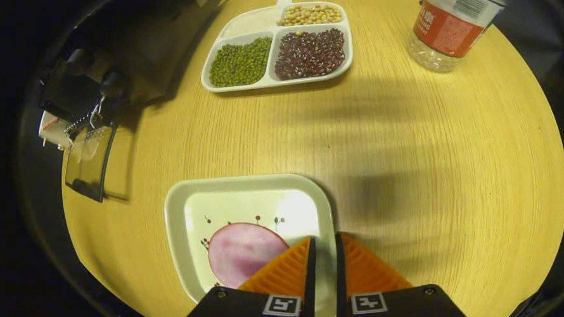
Of point <208, 207> and point <443, 219>, the one with the larger depth is point <208, 207>.
The distance between the lens and the square plate at pixel <249, 190> is 157 mm.
Measured from the camera, point <438, 33> is 94 mm away.
Looking at point <267, 52> and point <354, 207>, the one further back is point <267, 52>.
